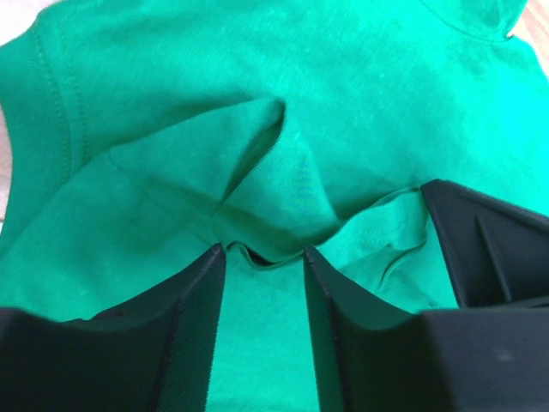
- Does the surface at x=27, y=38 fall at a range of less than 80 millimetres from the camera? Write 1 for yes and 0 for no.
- 0
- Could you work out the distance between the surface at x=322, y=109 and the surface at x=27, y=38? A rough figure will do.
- ~132 millimetres
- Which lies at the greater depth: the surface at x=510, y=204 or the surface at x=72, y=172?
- the surface at x=510, y=204
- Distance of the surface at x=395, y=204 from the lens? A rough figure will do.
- ~217 millimetres
